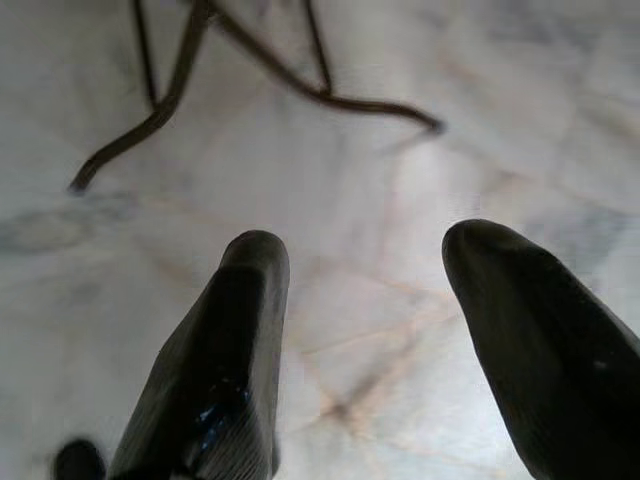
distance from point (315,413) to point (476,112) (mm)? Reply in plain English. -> About 614 mm.
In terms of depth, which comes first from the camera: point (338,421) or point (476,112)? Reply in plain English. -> point (338,421)
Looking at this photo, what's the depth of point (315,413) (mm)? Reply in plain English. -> 614 mm or so.
